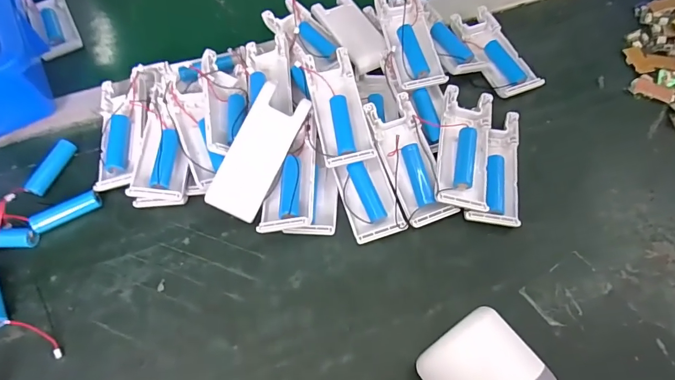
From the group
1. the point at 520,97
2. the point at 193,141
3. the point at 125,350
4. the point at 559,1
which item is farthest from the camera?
the point at 559,1

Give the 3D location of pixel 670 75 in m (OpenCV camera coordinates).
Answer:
(0.294, -0.101, 0.356)

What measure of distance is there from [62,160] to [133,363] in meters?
0.183

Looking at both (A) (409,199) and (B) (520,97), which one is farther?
(B) (520,97)

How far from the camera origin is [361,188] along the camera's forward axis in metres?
0.310

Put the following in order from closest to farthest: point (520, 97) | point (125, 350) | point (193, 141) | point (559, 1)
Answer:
point (125, 350)
point (193, 141)
point (520, 97)
point (559, 1)

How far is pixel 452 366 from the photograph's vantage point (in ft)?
0.730

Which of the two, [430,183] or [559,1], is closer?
[430,183]

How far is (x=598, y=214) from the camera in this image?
309 millimetres

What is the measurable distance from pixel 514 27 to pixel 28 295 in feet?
1.557

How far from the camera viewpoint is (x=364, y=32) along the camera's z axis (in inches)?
14.99

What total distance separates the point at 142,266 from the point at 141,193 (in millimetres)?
54

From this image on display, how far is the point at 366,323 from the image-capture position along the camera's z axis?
0.911ft

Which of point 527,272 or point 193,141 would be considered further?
point 193,141

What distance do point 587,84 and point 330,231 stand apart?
275mm

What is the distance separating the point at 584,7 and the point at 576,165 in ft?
0.641

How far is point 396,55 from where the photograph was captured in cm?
35.1

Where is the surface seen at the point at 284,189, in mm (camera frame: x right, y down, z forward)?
(-39, -1, 294)

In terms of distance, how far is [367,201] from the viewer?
1.007 ft

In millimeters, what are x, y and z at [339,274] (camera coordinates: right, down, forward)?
(1, 62, 294)

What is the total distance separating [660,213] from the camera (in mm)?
307

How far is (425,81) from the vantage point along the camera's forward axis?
33.6 cm
